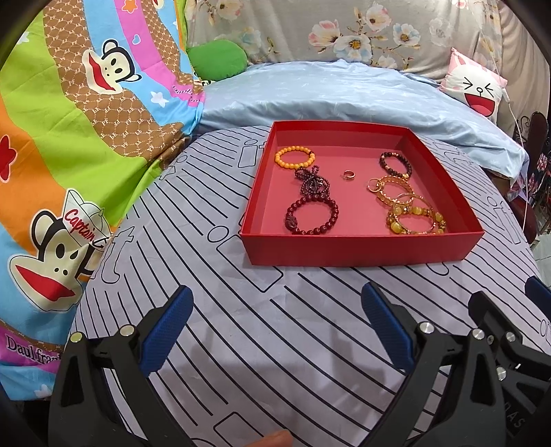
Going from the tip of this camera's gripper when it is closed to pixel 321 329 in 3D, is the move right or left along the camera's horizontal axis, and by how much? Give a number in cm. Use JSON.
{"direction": "right", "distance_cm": 3.9}

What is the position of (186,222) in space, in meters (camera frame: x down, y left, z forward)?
(-0.001, 0.115, 0.257)

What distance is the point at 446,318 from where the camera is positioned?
0.136 metres

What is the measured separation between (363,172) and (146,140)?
450mm

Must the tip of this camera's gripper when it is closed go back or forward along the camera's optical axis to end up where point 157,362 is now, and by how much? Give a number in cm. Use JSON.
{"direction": "back", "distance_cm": 6.7}

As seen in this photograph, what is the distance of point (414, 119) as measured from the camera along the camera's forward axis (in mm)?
412

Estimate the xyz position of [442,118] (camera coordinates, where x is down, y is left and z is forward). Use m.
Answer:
(-0.294, -0.468, 0.396)

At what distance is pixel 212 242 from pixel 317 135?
0.243 metres

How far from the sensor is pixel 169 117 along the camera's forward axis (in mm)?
450

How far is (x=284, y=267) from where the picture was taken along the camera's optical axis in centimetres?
20.1

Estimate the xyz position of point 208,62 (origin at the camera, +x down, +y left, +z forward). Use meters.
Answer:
(-0.811, 0.336, 0.792)

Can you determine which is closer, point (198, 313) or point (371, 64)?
point (198, 313)

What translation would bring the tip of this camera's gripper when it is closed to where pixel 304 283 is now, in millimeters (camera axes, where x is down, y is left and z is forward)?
(20, -27, 58)

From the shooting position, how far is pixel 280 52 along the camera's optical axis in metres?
0.916

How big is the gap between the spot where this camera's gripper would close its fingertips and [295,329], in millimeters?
64

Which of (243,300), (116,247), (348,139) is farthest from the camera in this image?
(348,139)

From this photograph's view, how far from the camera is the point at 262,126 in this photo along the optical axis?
0.439m

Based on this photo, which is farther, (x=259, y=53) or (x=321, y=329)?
(x=259, y=53)

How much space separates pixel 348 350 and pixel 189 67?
97.5cm

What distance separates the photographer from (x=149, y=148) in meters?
0.360

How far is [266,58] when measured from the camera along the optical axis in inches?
37.42

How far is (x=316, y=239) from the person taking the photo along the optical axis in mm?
160

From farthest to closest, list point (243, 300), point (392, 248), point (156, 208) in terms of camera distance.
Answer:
1. point (156, 208)
2. point (243, 300)
3. point (392, 248)

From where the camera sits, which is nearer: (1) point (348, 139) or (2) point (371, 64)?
(1) point (348, 139)

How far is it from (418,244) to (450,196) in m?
0.113

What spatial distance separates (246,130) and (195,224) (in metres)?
0.275

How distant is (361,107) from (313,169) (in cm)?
30.1
